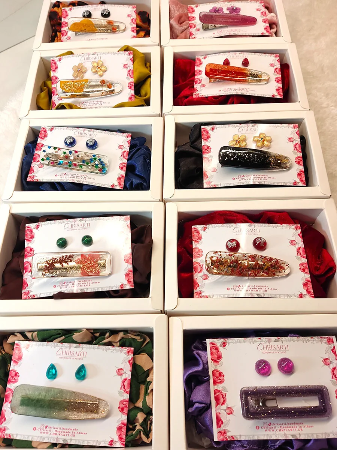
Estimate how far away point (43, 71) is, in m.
0.352
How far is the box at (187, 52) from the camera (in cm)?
36.8
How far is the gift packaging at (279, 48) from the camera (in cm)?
36.8
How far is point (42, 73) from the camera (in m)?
0.352
